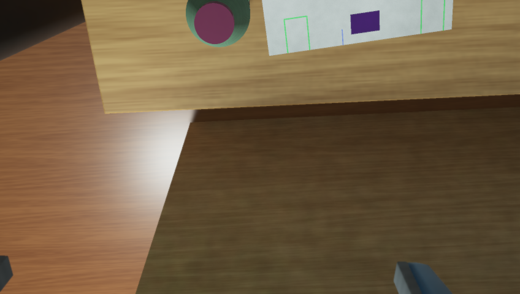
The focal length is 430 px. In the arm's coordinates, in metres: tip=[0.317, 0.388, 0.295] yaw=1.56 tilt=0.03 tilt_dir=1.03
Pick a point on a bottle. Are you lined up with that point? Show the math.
Bottle: pixel (218, 20)
Going straight down, the gripper lands at: (235, 26)
Gap right in the picture ~ -0.012 m
Gap up in the picture ~ 0.008 m
Picture right, in the arm's axes = (cos(yaw), sin(yaw)) = (cos(1.56), sin(1.56)) = (0.011, 1.000)
Picture up, in the arm's axes = (-sin(yaw), cos(yaw)) = (-1.000, 0.011)
Move = gap right * picture right + gap up * picture up = -0.012 * (0.011, 1.000) + 0.008 * (-1.000, 0.011) = (-0.008, -0.012) m
Target = tip + move = (0.317, 0.388) + (-0.008, -0.012) = (0.309, 0.376) m
Length of the move = sqrt((-0.008)**2 + (-0.012)**2) = 0.014 m
Lined up (within 0.02 m)? 0.014 < 0.02, so yes
